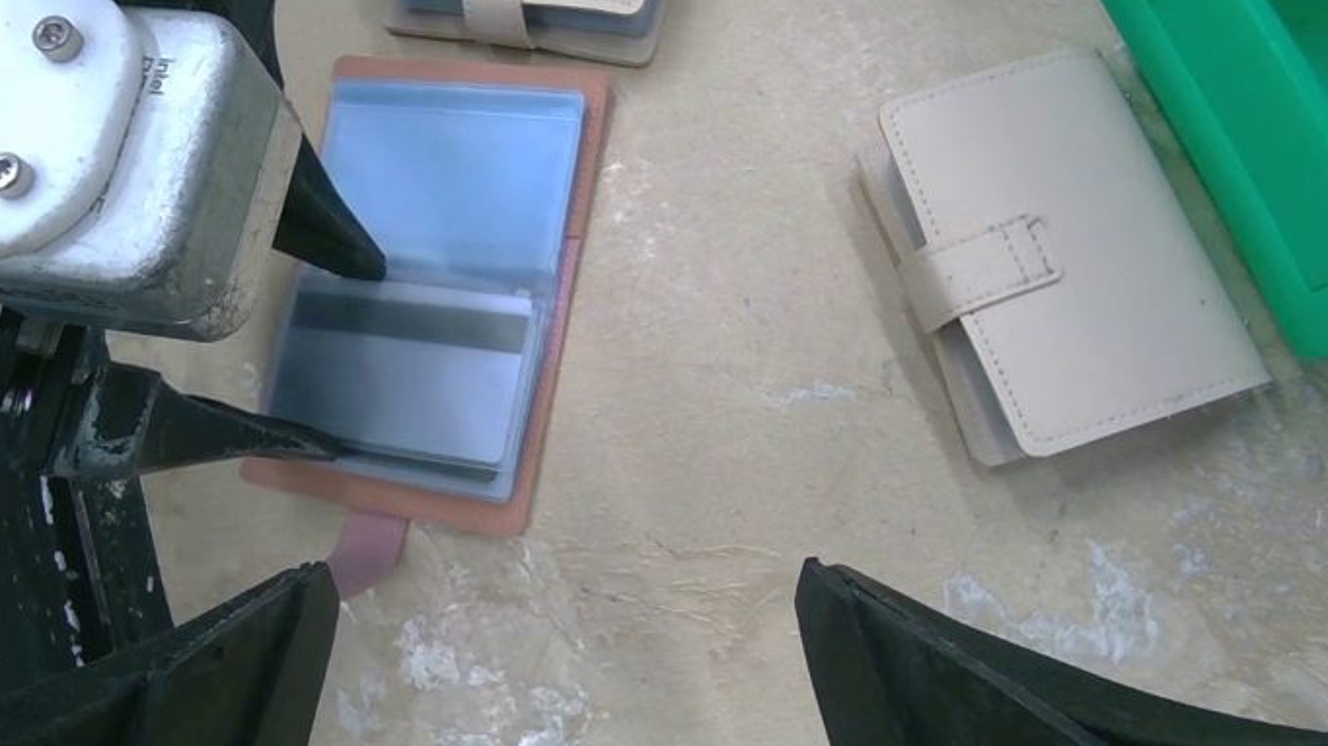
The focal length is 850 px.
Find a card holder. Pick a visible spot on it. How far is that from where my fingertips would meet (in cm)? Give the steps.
Where the fingertips would meet: pixel (564, 606), depth ≈ 14.6 cm
Card holder: pixel (1069, 304), depth ≈ 21.8 cm
Forward = object depth - fingertip depth = 21.8 - 14.6 = 7.2 cm
Right of the fingertips ≈ 13.0 cm
Down from the fingertips ≈ -6.0 cm
Distance = √(forward² + right² + down²) = √(7.2² + 13.0² + (-6.0)²) = 16.0 cm
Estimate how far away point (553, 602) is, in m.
0.267
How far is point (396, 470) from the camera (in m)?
0.273
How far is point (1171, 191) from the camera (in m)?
0.229
